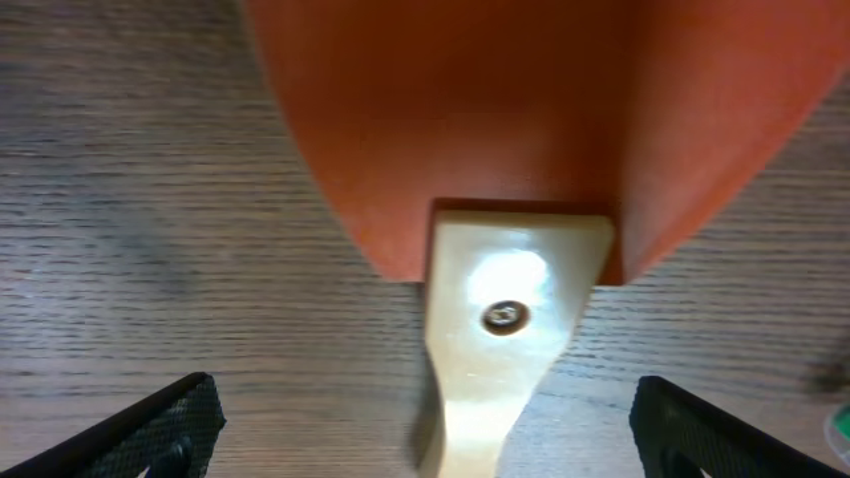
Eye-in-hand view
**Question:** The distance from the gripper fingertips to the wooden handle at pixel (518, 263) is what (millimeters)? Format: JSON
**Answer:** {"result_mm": 37}

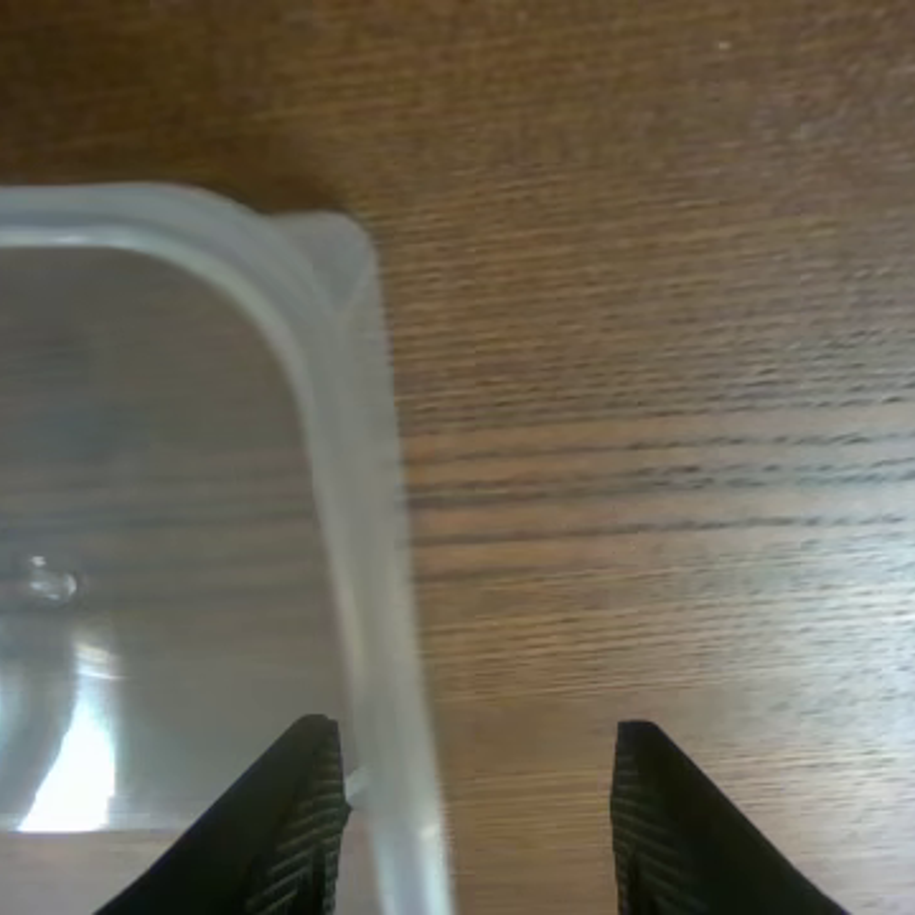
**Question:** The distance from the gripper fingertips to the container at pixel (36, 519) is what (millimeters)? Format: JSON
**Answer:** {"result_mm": 142}

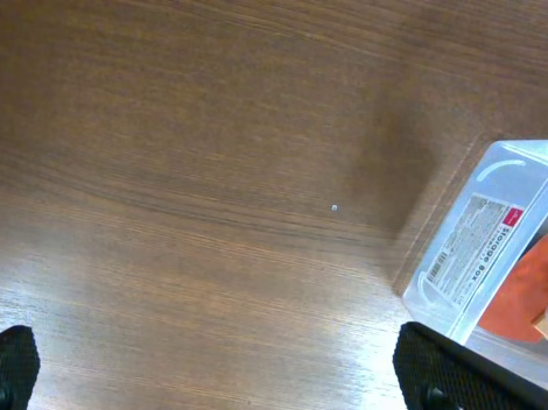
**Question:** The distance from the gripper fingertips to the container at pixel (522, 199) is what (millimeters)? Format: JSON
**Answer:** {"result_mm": 253}

